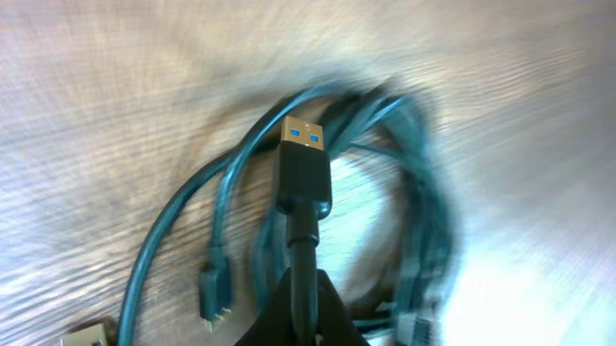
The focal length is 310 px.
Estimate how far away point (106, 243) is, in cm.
11.1
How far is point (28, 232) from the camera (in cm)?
10.0
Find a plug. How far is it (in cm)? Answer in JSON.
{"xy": [215, 275], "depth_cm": 12.2}
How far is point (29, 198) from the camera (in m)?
0.100
